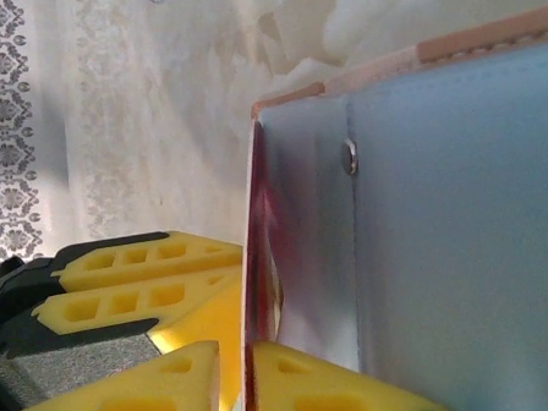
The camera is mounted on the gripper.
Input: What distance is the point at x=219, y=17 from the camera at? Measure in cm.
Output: 18.2
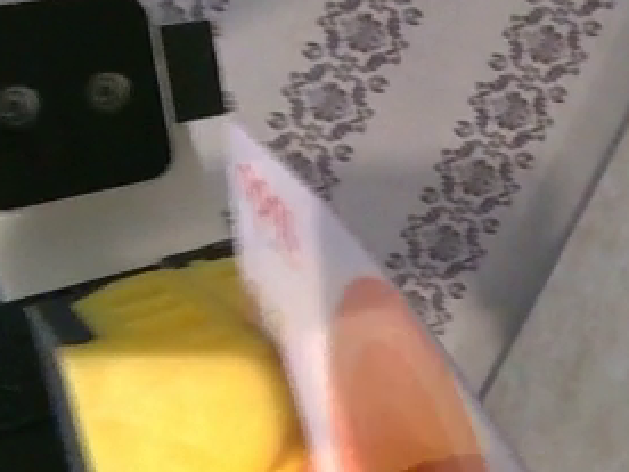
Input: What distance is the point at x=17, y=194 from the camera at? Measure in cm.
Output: 19.2
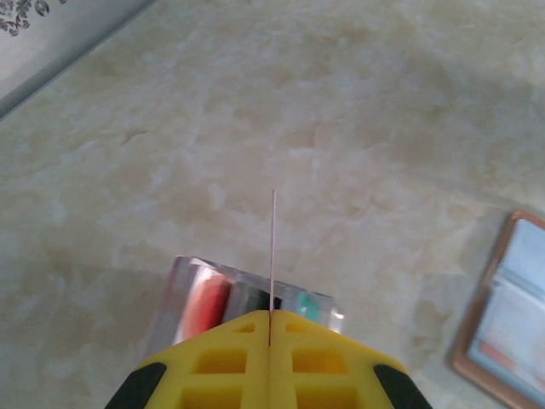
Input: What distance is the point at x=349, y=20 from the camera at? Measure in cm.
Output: 40.0
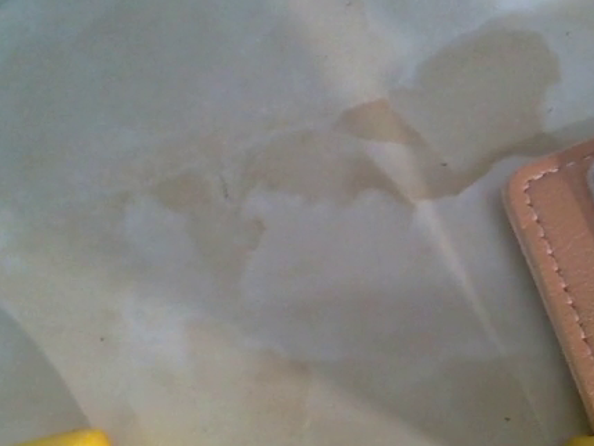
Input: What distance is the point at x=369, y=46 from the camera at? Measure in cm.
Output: 10.0
